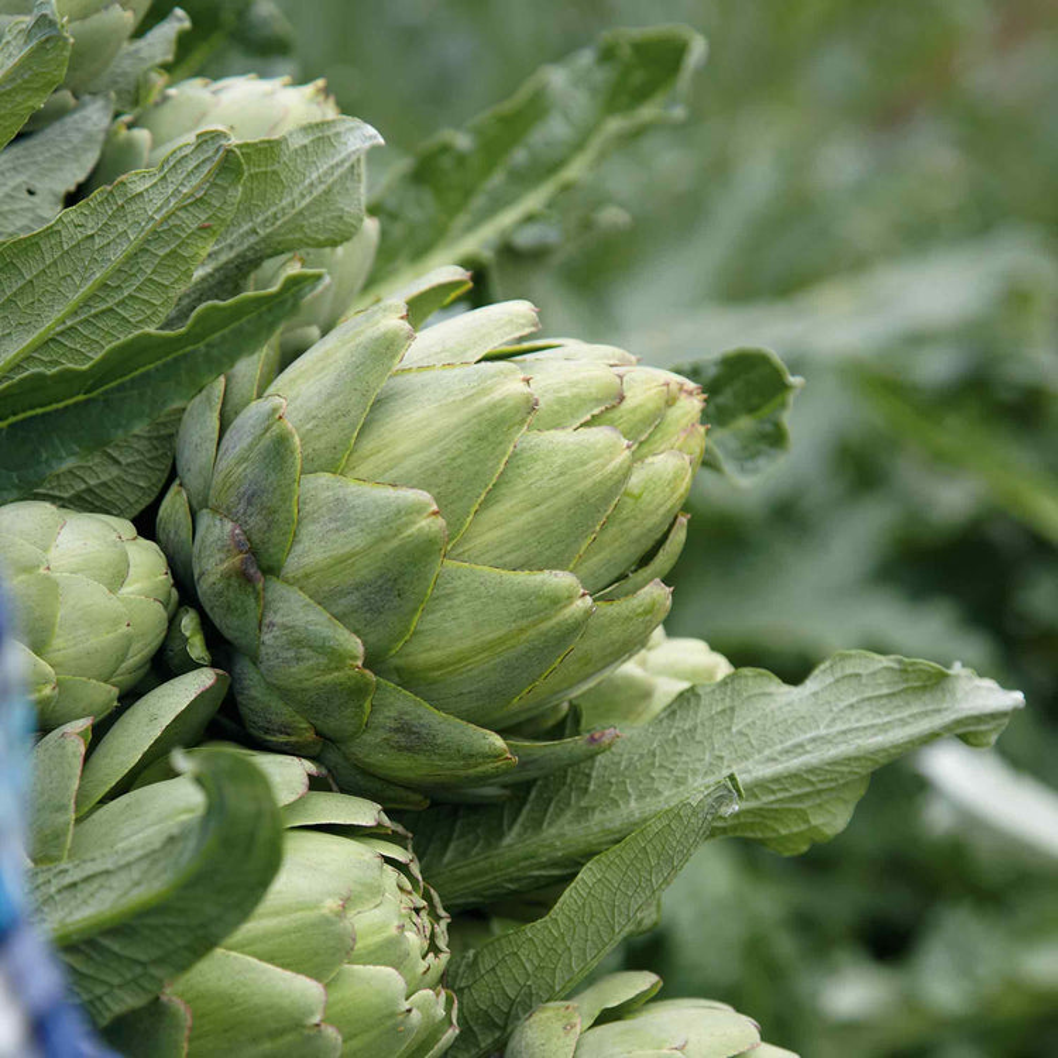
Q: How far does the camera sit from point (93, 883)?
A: 35.4 centimeters
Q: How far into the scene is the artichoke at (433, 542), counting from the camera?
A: 38.7 centimeters
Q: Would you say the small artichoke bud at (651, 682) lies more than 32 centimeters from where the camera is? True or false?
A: true
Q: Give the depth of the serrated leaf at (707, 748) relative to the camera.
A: 44.9 centimeters
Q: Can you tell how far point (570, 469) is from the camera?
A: 39.6 centimeters
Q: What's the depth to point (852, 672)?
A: 45.0 centimeters
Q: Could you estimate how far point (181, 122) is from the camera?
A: 45.0 centimeters
